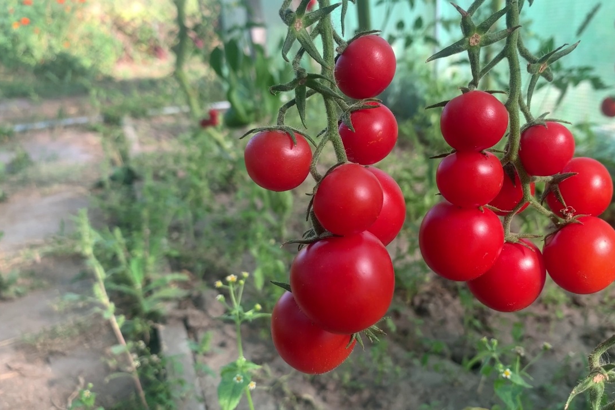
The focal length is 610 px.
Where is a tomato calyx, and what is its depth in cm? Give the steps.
Pixel: (349, 41)
Edge pixels: (334, 57), (381, 30)
Size in the image = sqrt((381 - 334)**2 + (57 - 30)**2) = 54 px
Actual size ~ 2.0 cm
Distance from the camera = focal length * actual size / size in the image = 610 * 2.0 / 54 = 22.6 cm
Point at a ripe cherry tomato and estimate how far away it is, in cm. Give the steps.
Pixel: (344, 282)
Edge pixels: (294, 293), (393, 271)
Size in the image = sqrt((393 - 294)**2 + (293 - 271)**2) = 101 px
Actual size ~ 3.4 cm
Distance from the camera = focal length * actual size / size in the image = 610 * 3.4 / 101 = 20.5 cm
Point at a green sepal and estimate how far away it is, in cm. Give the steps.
Pixel: (451, 49)
Edge pixels: (425, 61), (469, 41)
Size in the image = sqrt((469 - 425)**2 + (61 - 41)**2) = 48 px
Actual size ~ 1.7 cm
Distance from the camera = focal length * actual size / size in the image = 610 * 1.7 / 48 = 21.6 cm
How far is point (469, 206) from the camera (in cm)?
23.3
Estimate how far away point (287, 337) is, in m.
0.232
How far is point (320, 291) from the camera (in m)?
0.204
